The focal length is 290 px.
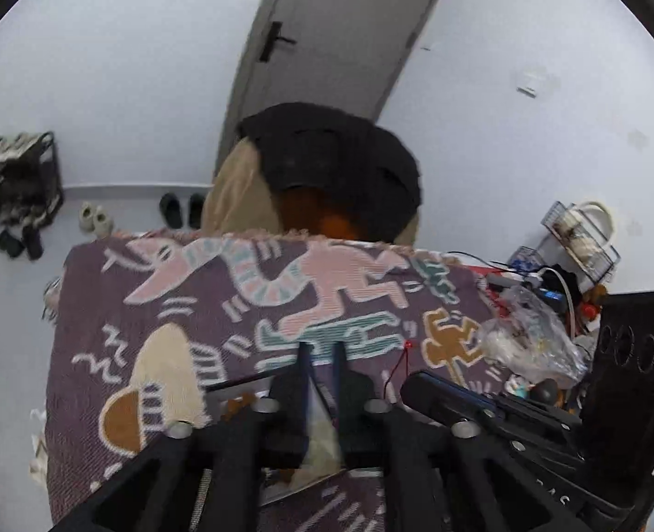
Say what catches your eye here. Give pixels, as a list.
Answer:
- crumpled clear plastic bag (525, 339)

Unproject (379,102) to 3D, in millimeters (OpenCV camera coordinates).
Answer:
(330, -1006, 1529)

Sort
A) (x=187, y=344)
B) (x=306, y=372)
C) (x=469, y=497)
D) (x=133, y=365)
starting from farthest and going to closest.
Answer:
(x=187, y=344) → (x=133, y=365) → (x=306, y=372) → (x=469, y=497)

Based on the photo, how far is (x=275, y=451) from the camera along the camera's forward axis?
0.214 ft

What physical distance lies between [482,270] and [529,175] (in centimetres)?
50.1

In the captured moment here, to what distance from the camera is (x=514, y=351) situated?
430mm

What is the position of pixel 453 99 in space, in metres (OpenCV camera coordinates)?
(0.604, -0.798, 1.096)

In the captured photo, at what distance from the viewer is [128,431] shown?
189 mm

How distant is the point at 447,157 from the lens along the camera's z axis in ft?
3.829

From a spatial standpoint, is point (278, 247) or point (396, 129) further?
point (396, 129)

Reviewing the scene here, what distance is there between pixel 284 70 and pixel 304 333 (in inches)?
55.51

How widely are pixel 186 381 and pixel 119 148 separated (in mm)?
1547

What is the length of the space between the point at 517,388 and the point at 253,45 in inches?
63.75

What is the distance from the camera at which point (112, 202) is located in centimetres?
132.4

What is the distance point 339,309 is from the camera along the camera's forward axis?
1.342 ft

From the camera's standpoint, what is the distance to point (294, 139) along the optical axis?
551mm

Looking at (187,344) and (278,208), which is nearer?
(187,344)

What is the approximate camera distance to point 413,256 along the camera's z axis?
56.1 cm
